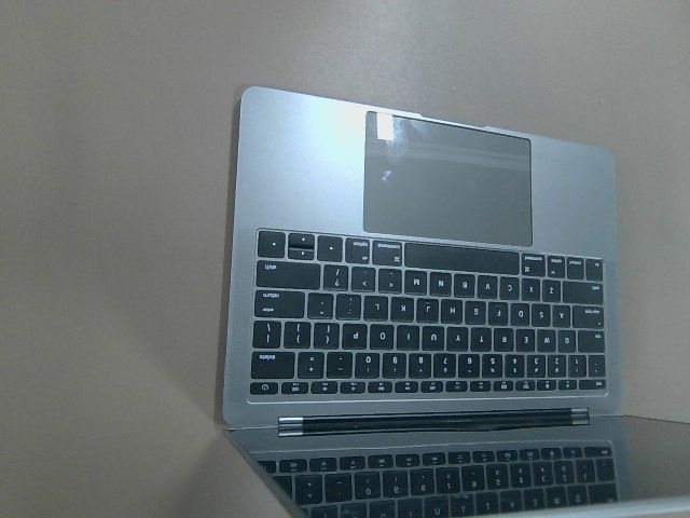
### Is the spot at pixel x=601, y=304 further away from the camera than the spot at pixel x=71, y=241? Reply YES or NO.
YES

